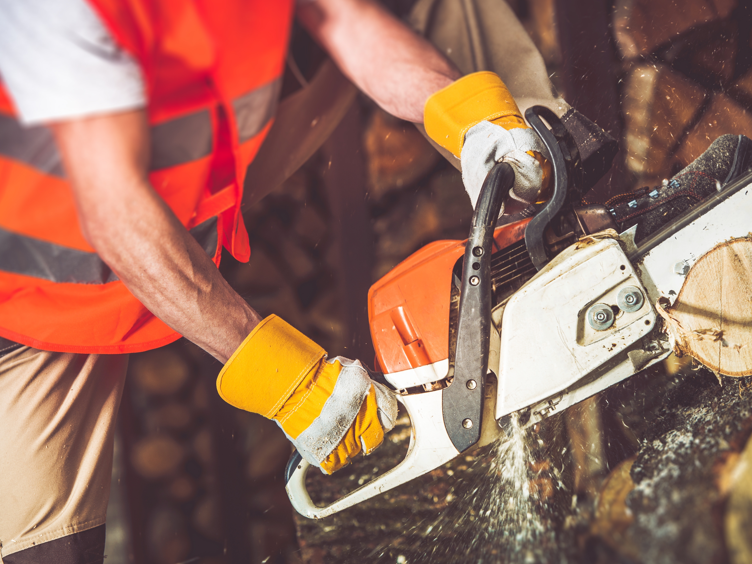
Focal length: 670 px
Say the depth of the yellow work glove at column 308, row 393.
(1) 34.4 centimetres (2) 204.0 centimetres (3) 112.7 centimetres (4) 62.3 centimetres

4

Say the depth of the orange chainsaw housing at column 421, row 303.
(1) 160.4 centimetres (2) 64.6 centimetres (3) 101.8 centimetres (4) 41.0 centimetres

2

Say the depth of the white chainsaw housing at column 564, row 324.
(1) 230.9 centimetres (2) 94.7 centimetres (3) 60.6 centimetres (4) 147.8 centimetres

3

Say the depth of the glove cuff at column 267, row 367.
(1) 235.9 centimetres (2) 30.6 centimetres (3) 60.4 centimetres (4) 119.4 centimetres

3

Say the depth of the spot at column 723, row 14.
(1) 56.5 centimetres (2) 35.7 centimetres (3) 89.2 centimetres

3

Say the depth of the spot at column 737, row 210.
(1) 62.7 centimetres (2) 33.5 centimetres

1

